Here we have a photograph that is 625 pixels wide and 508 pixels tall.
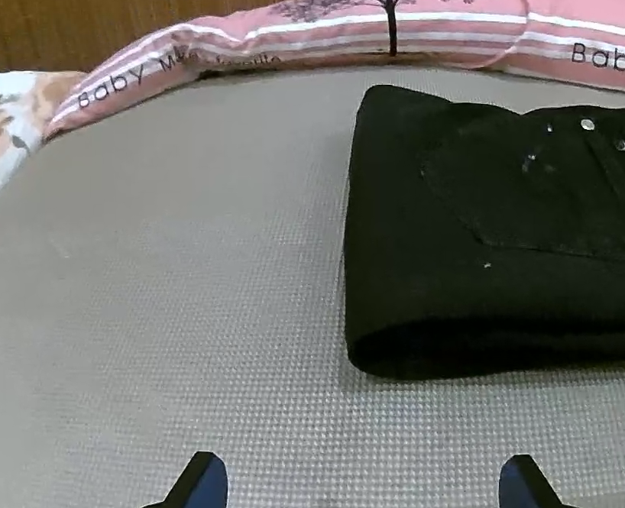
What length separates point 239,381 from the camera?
0.215 m

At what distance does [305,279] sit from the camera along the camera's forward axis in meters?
0.260

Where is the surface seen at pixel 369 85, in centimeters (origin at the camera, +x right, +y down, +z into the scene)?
(5.3, -17.1, 45.0)

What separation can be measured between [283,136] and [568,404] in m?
0.301

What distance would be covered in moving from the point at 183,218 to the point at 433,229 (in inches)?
7.07

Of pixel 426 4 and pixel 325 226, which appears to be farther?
pixel 426 4

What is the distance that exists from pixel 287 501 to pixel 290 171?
239 mm

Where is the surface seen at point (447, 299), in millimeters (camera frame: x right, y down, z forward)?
(55, 18, 185)

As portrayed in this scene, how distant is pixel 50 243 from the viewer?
336mm

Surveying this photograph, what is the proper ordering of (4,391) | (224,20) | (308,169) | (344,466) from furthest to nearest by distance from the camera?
(224,20)
(308,169)
(4,391)
(344,466)

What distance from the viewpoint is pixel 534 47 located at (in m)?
0.414

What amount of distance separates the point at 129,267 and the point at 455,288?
8.16 inches

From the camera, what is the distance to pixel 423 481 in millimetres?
165

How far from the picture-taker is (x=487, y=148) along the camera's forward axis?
0.881 feet

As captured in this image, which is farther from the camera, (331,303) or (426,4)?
(426,4)

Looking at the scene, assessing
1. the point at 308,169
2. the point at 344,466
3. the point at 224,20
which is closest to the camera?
the point at 344,466

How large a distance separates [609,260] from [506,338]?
0.242 feet

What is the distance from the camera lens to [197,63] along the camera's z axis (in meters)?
0.517

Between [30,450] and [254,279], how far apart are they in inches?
6.20

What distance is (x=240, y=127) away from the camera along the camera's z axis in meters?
0.416

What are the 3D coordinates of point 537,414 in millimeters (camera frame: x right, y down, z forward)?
(97, 67, 178)

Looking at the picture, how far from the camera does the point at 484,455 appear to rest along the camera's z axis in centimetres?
16.9

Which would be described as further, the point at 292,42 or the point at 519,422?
the point at 292,42
